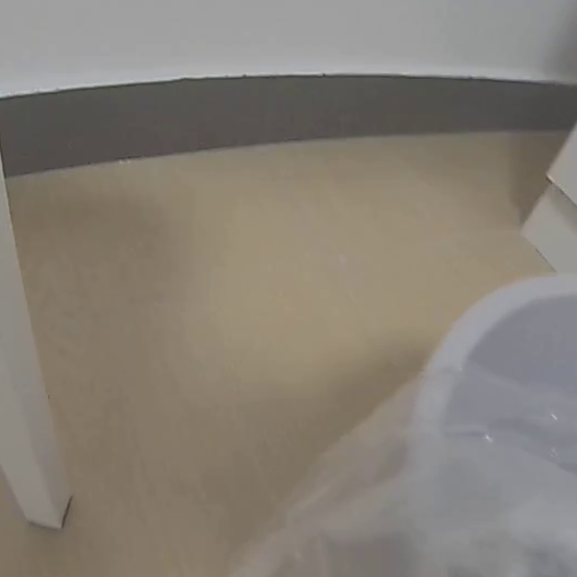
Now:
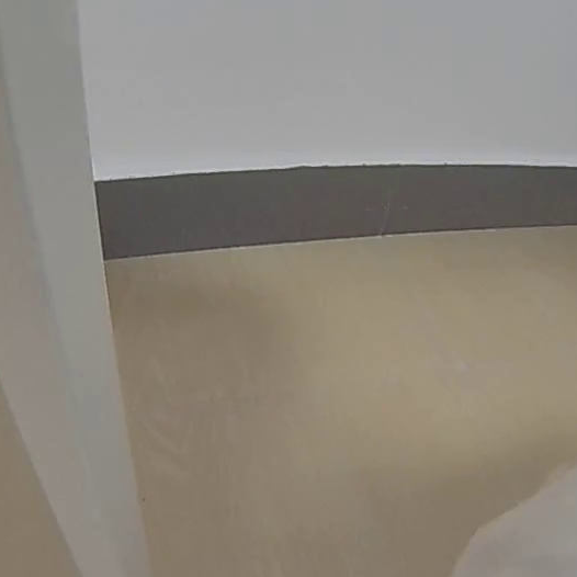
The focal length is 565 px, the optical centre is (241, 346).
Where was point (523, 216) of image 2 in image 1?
[402, 125]
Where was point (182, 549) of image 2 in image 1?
[90, 440]
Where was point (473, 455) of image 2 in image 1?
[358, 339]
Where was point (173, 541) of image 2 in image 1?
[81, 434]
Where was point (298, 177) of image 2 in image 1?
[181, 89]
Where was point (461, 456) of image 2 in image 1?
[347, 341]
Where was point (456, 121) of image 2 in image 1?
[333, 32]
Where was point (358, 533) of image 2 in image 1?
[254, 413]
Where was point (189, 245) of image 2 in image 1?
[77, 160]
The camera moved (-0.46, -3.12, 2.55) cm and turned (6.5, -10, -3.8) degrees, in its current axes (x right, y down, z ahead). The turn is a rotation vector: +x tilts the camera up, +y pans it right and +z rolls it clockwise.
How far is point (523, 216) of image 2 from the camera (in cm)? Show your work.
Match in image 1: (402, 125)
Lens distortion: too large to triangulate
Depth by eye ≈ 65.8 cm
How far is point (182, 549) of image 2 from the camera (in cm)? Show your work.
Match in image 1: (90, 440)
Lens distortion: too large to triangulate
Depth by eye ≈ 37.3 cm
